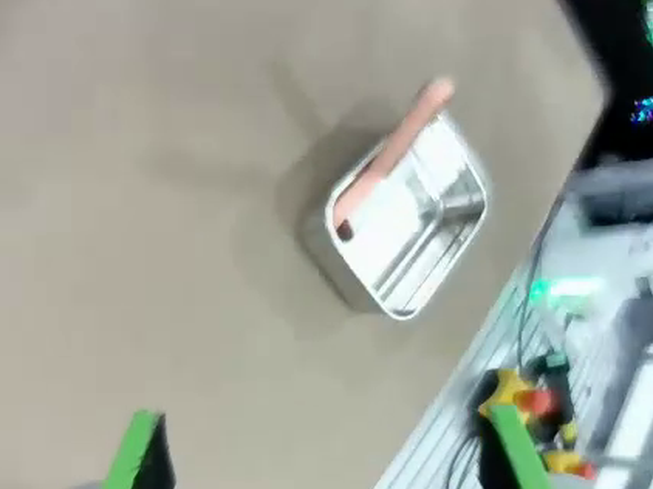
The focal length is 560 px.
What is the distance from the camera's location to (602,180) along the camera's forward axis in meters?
2.06

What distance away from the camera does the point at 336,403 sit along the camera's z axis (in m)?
0.47

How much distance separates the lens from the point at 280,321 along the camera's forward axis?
0.45 m

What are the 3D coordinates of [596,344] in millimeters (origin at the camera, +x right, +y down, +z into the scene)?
(552, 199, 1047)

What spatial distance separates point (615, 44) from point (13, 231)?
182.7cm

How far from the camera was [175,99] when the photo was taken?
42.0 cm

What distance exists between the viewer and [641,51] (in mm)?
1555

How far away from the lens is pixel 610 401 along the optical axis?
1.07 metres

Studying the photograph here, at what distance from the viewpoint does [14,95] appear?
1.130 feet

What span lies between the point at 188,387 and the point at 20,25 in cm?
29.8

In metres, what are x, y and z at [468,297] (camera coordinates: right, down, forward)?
(0.153, 0.057, 0.593)

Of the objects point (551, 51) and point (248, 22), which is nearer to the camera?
point (248, 22)

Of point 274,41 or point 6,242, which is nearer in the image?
point 6,242

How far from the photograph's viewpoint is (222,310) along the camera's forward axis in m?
0.42

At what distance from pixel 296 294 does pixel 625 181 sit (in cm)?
194.1

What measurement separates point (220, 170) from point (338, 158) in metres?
0.12

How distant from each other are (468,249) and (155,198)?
347 millimetres

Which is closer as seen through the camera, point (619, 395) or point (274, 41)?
point (274, 41)

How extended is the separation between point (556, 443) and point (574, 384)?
13.8cm

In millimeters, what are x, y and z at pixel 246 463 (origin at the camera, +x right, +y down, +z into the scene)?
(-62, 172, 417)

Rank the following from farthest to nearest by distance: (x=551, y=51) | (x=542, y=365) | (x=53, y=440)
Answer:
(x=542, y=365), (x=551, y=51), (x=53, y=440)

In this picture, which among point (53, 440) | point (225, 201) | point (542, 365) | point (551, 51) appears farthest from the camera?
point (542, 365)

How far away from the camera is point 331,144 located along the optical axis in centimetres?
50.7
